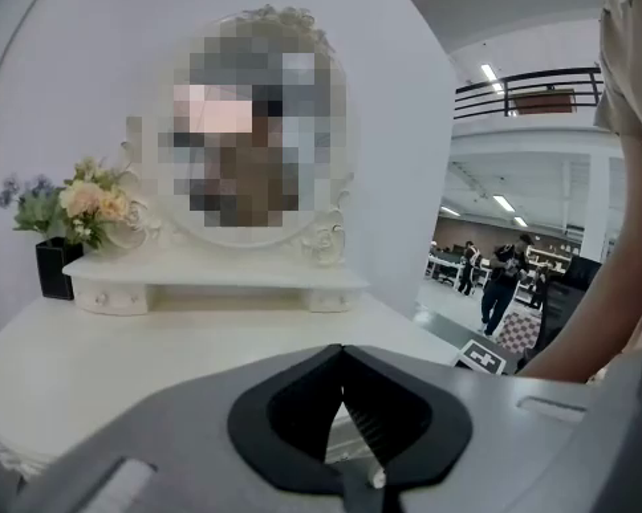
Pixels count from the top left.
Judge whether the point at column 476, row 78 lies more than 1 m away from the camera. yep
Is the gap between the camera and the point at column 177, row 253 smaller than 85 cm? yep
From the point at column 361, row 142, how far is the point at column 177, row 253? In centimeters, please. roughly 64.2 cm
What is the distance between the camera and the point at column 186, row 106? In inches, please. roughly 15.3 in
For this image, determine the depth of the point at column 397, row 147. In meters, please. roughly 0.685 m
